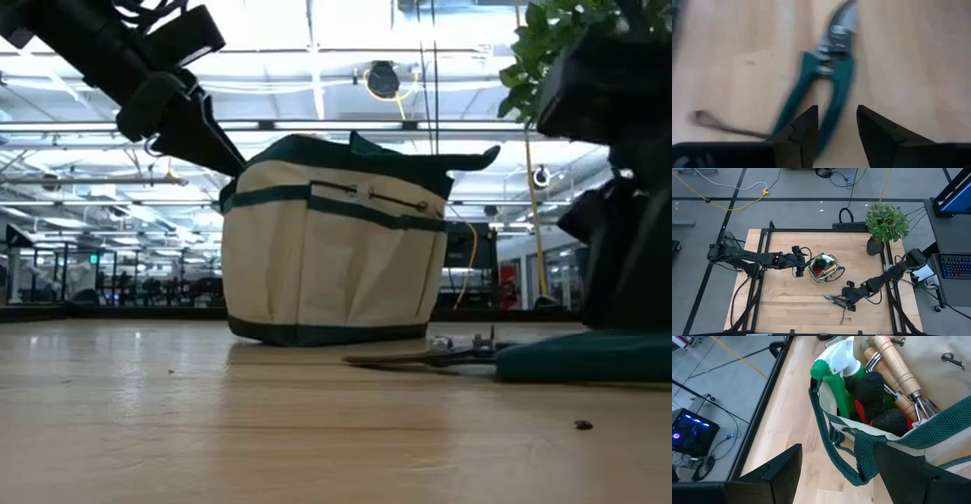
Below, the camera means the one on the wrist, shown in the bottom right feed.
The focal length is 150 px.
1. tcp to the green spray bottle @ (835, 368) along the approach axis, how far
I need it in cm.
7.0 centimetres.
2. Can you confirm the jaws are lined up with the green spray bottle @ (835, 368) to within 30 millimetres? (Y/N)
N.
